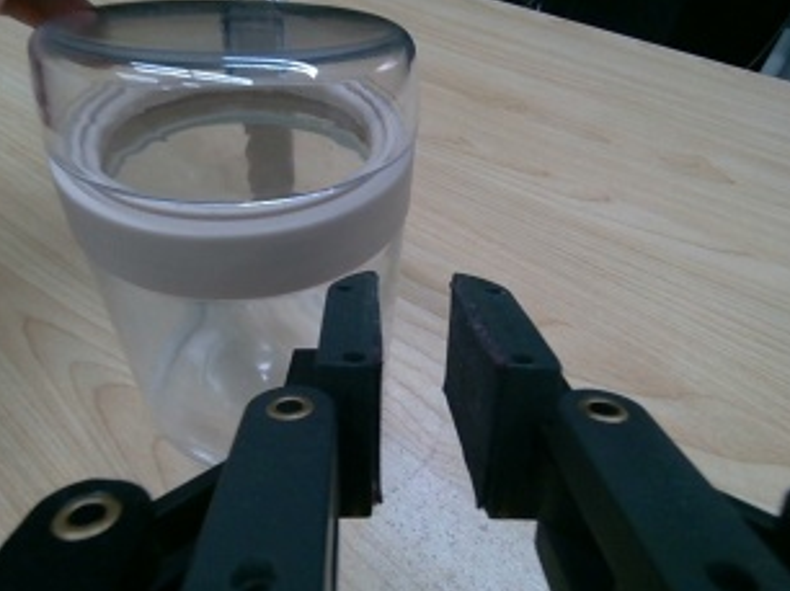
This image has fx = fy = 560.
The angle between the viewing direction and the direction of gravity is 46°.
